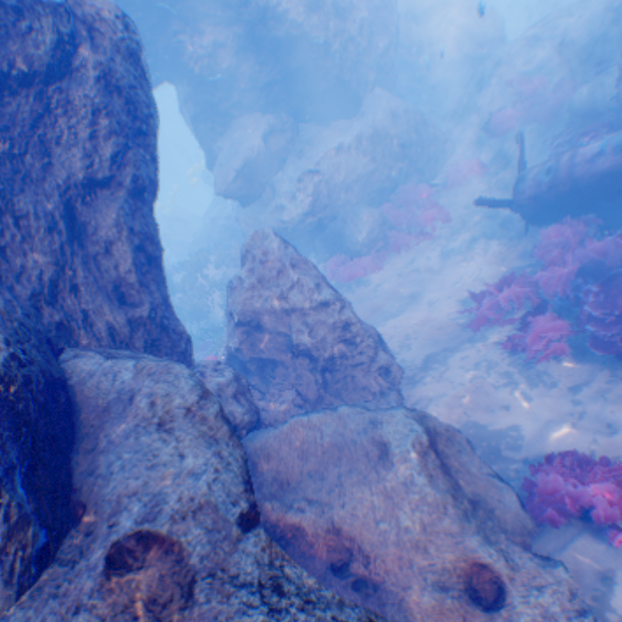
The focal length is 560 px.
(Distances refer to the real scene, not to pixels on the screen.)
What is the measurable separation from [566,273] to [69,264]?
916cm

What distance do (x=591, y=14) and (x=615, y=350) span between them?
1473 centimetres

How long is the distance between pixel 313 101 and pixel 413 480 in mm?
17634

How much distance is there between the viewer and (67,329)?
6.34 meters

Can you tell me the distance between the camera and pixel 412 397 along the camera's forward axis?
10736mm

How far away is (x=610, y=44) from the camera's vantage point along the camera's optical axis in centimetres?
1756

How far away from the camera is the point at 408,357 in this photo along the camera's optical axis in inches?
489

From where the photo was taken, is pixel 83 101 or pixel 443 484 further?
pixel 83 101

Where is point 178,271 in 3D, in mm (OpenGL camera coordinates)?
(-6295, 1749, -26558)

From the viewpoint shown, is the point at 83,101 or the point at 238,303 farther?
the point at 238,303

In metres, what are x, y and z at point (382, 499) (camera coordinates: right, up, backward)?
(0.85, -2.31, -6.66)

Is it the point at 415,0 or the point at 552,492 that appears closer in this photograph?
the point at 552,492

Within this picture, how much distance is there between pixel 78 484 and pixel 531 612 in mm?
4680

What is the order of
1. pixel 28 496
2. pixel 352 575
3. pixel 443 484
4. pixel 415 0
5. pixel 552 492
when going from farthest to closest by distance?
pixel 415 0
pixel 552 492
pixel 443 484
pixel 352 575
pixel 28 496

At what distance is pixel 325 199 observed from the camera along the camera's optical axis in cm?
1862

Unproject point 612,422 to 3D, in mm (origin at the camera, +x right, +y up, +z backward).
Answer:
(4724, -1795, -8907)

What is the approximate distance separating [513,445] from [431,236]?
9546 mm

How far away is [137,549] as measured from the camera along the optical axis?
13.2 feet

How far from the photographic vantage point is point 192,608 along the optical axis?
11.5 ft

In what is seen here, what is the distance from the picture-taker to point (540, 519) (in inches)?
288

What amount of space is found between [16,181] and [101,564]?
16.0 feet

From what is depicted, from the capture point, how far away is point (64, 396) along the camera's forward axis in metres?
5.34

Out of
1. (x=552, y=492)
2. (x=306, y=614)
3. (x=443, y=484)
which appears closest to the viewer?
(x=306, y=614)
